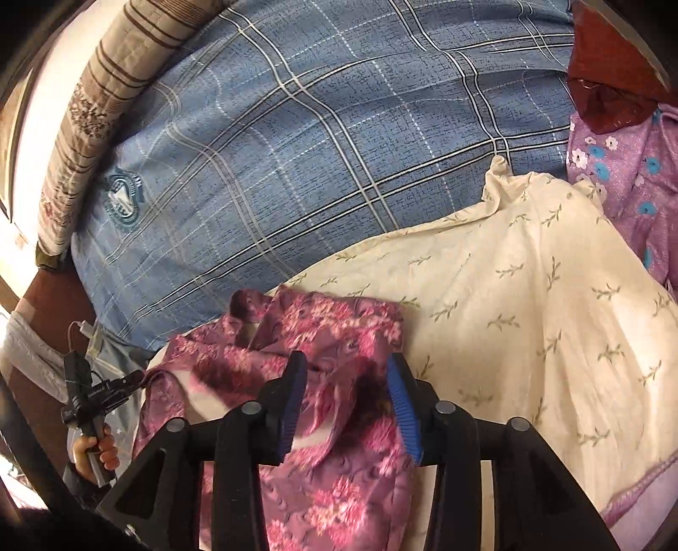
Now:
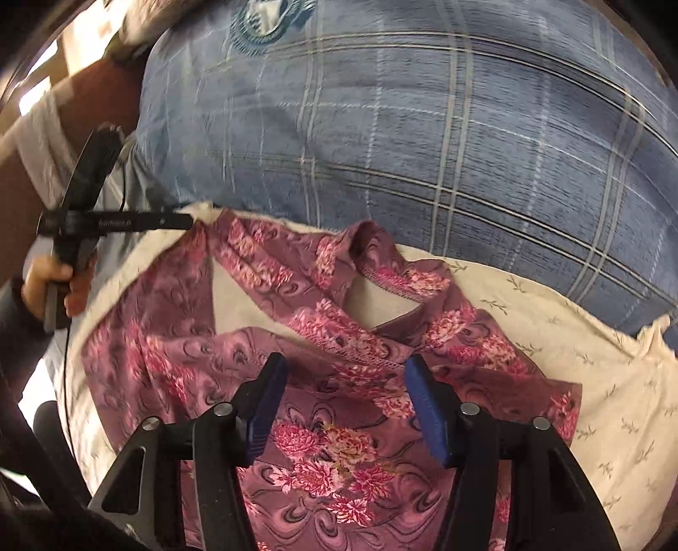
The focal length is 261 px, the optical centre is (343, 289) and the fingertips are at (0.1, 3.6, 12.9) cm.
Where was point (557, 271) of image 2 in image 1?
[356, 226]
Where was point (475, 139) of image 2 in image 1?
[252, 200]
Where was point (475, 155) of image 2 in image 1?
[258, 209]
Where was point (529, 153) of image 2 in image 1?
[280, 179]
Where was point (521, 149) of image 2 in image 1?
[275, 182]
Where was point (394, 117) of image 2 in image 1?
[214, 222]
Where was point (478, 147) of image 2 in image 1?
[256, 203]
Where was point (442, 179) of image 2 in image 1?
[254, 237]
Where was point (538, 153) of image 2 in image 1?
[284, 174]
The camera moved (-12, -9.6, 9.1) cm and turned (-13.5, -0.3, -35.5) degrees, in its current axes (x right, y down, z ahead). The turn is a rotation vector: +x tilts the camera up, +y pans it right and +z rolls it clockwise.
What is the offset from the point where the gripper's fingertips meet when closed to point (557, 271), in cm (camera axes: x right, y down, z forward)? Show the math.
Match in image 1: (356, 226)
Lens distortion: too large to triangulate
Depth by eye ≈ 18.1 cm
Right of the camera ≈ 19.8 cm
Down from the camera ≈ -1.6 cm
Offset = (right, down, depth) - fingertips = (19.8, -1.6, 18.1) - (0.1, 3.6, 12.9) = (19.7, -5.2, 5.2) cm
Would the fingertips close on that exact spot? no
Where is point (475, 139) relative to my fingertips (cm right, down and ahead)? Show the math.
Match in image 1: (252, 200)
Lens distortion: too large to triangulate
Depth by eye ≈ 17.5 cm
Right of the camera ≈ 11.2 cm
Down from the camera ≈ -12.8 cm
Offset = (right, down, depth) - fingertips = (11.2, -12.8, 17.5) - (0.1, 3.6, 12.9) = (11.1, -16.4, 4.6) cm
Would the fingertips close on that exact spot? no
